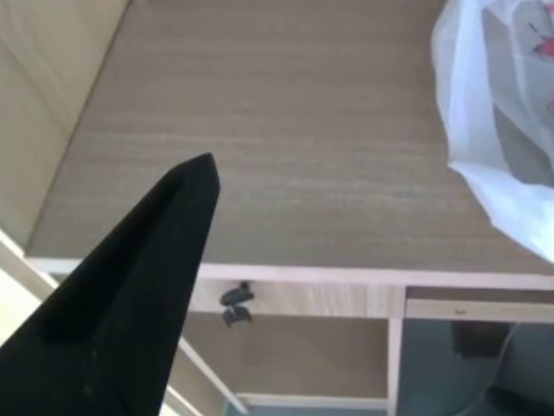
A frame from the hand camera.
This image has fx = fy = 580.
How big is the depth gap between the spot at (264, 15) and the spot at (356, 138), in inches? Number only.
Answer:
4.3
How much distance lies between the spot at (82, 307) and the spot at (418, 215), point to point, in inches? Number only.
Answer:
16.6
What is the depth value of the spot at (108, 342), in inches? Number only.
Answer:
3.6
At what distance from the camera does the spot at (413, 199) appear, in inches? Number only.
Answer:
19.7
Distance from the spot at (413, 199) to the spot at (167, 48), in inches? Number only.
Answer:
12.3
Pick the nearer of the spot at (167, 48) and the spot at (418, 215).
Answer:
spot at (418, 215)
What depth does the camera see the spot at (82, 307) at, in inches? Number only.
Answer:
3.7
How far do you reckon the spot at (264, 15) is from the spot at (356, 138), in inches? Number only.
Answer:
8.0
